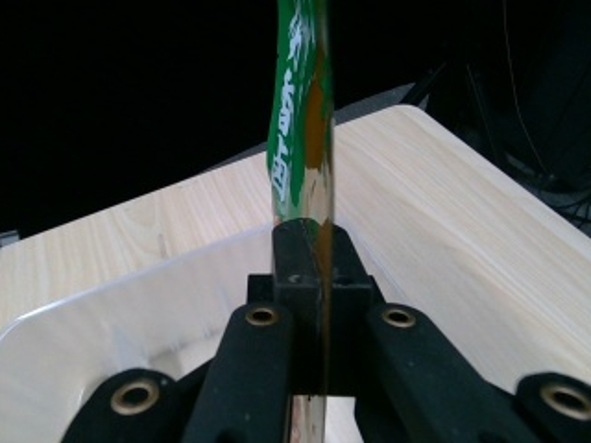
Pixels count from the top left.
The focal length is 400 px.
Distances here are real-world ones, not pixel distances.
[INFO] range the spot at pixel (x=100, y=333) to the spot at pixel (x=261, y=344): 25 cm
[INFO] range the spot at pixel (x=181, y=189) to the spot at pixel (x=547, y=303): 35 cm
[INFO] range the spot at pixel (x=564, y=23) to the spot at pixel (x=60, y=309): 127 cm
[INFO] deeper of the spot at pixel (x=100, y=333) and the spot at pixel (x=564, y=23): the spot at pixel (x=564, y=23)
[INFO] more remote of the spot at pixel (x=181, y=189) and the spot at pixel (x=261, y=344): the spot at pixel (x=181, y=189)
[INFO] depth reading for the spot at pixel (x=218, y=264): 28 cm
